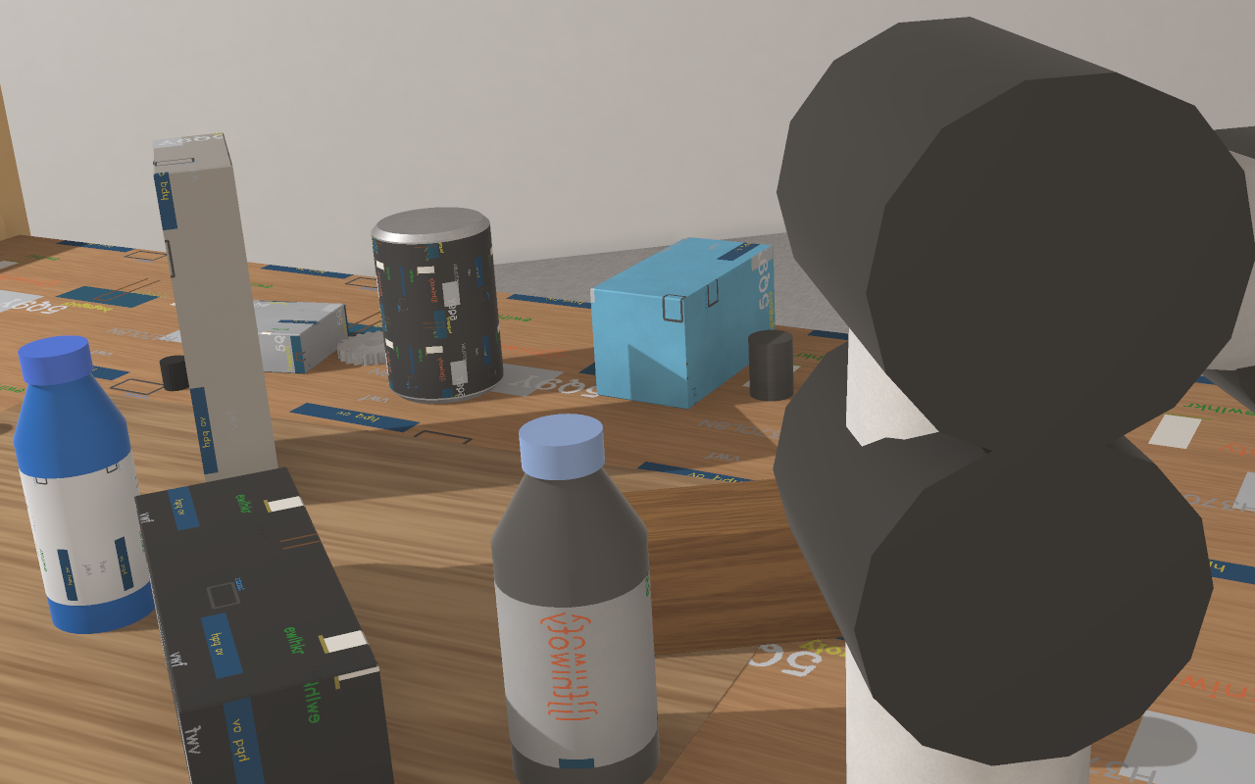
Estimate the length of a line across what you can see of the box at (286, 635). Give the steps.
True span ≈ 6.8 cm
Opposite edges: (165, 659), (358, 621)
Span in pixels = √((358 − 165)² + (659 − 621)²) = 197 px
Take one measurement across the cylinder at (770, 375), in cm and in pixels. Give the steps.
True span ≈ 4.3 cm
Opposite edges: (770, 330), (771, 401)
Span in pixels = √((771 − 770)² + (401 − 330)²) = 71 px
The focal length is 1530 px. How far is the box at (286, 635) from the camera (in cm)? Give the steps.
Distance from the camera = focal length × true span / span in pixels = 1530 × 6.8 / 197 = 52.8 cm
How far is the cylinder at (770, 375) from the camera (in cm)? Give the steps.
Distance from the camera = focal length × true span / span in pixels = 1530 × 4.3 / 71 = 92.7 cm
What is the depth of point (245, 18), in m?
3.789
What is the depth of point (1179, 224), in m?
0.334
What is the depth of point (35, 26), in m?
3.698
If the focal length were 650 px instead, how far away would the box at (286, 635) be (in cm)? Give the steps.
Distance from the camera = focal length × true span / span in pixels = 650 × 6.8 / 197 = 22.4 cm
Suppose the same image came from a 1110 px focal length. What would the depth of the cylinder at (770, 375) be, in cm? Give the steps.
Distance from the camera = focal length × true span / span in pixels = 1110 × 4.3 / 71 = 67.2 cm
